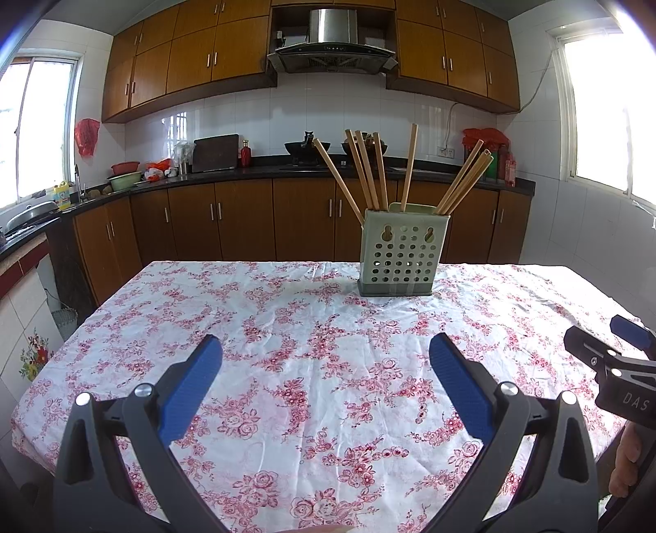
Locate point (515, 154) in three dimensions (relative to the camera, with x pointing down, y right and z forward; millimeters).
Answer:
(-959, 1604, 1521)

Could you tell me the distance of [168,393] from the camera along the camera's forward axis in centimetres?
6.4

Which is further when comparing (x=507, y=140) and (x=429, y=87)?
(x=507, y=140)

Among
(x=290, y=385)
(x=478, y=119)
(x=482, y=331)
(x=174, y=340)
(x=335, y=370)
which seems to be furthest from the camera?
(x=478, y=119)

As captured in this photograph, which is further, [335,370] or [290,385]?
[335,370]

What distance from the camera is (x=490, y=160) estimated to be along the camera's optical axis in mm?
269

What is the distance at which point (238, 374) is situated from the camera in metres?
0.245

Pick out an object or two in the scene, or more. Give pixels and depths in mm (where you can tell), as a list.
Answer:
- dark countertop (262, 171): 1406 mm
- perforated square plastic holder (401, 254): 375 mm
- wrinkled floral tablecloth (286, 327): 326 mm
- sink (77, 192)
- steel range hood (332, 45)
- white-tiled wall (254, 118): 1718 mm

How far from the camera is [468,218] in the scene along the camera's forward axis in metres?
1.499

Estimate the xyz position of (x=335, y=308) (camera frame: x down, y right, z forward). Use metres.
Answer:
(0.060, 0.013, 0.373)

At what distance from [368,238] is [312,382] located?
0.215m

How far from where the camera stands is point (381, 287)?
15.72 inches

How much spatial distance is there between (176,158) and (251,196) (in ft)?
3.310

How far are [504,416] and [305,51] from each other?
1.825 metres

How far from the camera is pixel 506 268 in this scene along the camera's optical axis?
518 millimetres

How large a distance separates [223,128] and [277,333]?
2.051 metres

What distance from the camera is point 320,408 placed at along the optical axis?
0.696 feet

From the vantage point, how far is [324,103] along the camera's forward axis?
1684mm
